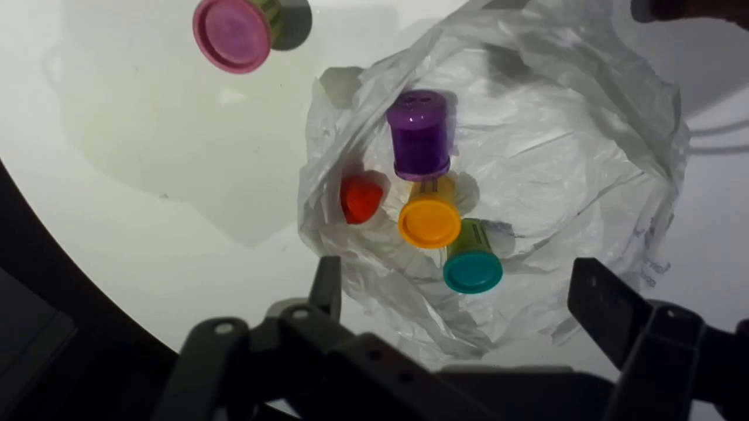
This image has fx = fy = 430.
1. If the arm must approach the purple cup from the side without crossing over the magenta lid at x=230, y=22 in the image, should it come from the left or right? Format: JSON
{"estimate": "right"}
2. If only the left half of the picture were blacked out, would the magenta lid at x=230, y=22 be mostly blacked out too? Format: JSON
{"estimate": "yes"}
